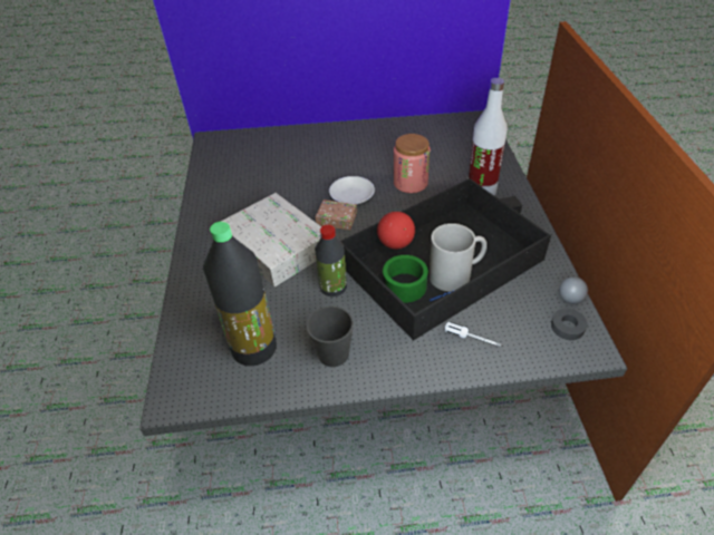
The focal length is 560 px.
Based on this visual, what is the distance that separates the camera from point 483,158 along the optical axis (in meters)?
1.323

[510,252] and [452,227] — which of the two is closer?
[452,227]

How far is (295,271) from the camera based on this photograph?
4.074ft

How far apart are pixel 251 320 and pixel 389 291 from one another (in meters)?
0.274

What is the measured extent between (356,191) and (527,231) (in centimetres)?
44.7

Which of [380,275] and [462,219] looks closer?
[380,275]

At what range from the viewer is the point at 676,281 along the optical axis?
44.55 inches

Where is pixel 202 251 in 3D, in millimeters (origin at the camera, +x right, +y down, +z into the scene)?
(-354, -37, 1312)

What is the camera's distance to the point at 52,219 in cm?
246.6

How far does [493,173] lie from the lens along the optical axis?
1.353 m

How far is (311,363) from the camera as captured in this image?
1077 mm

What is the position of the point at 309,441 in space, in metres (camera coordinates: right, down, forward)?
(-0.140, 0.520, 1.681)

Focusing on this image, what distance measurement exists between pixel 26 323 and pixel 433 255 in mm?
1622

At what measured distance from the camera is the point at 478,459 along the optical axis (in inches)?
63.51

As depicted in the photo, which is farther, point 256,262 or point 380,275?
point 380,275

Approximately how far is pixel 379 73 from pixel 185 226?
2.286 ft

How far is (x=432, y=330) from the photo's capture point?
112.1 centimetres
